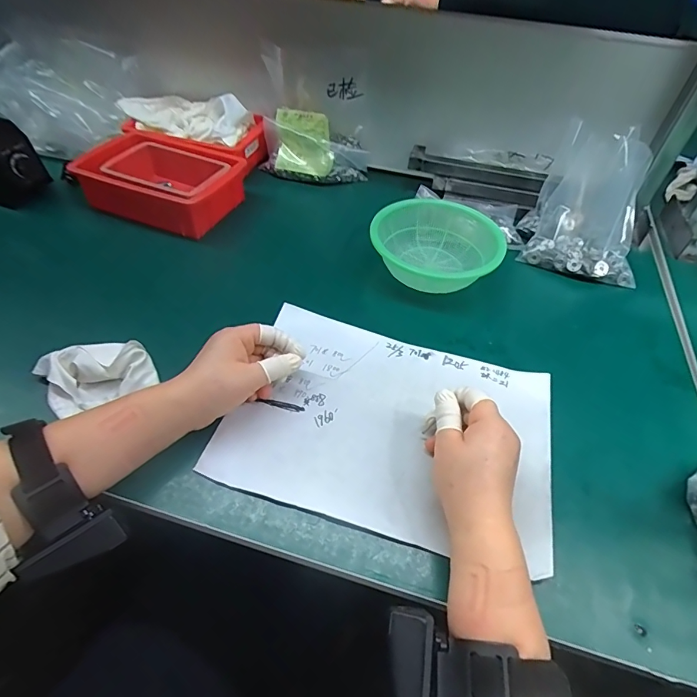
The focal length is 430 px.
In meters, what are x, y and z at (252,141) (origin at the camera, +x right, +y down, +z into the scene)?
(-0.153, -0.331, 0.694)

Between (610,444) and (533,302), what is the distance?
0.204 m

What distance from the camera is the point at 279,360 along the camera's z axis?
39.4 cm

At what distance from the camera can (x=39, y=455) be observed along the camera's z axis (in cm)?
31.7

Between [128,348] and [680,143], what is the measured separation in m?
0.714

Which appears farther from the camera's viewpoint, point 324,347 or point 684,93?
point 684,93

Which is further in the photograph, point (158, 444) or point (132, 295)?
point (132, 295)

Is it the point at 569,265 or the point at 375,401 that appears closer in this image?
the point at 375,401

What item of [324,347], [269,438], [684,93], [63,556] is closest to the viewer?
[63,556]

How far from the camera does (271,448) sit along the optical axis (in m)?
0.387

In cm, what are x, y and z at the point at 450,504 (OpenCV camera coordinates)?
(7.3, 11.2, 31.0)

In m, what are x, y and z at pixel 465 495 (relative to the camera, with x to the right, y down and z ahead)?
(0.083, 0.104, 0.307)

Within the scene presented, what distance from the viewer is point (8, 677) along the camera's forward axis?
1.453 feet

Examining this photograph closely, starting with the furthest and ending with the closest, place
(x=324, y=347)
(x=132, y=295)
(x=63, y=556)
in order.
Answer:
(x=132, y=295) → (x=324, y=347) → (x=63, y=556)

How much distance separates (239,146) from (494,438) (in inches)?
22.82

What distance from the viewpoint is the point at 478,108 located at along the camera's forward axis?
27.99 inches

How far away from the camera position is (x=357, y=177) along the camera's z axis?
71.4cm

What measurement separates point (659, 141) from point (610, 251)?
17.2 centimetres

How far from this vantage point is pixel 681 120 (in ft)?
1.804

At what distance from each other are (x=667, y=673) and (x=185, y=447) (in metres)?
0.394

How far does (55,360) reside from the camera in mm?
408

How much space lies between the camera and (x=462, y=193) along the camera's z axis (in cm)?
67.7

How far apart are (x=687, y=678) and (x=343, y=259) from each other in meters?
0.515
